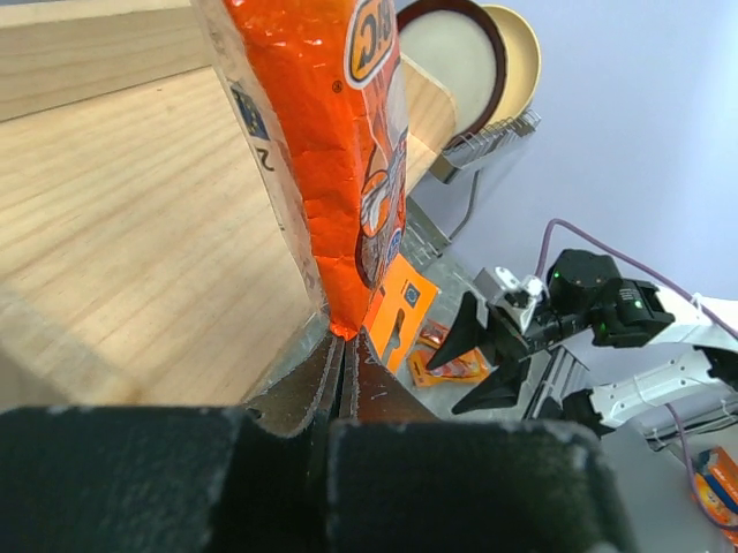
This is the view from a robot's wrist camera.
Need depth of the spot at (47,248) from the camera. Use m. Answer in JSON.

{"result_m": 0.204}

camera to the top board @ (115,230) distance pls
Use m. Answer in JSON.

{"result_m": 0.227}

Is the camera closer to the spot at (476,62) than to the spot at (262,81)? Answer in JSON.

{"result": false}

